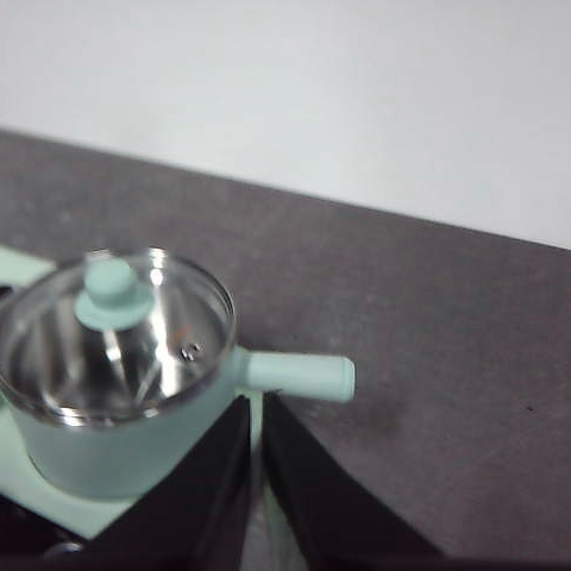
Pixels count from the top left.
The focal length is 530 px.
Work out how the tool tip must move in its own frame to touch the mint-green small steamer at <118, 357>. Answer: Go 9.8 centimetres left, 11.8 centimetres down and 23.8 centimetres forward.
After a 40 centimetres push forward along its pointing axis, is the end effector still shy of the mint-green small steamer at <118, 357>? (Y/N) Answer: N.
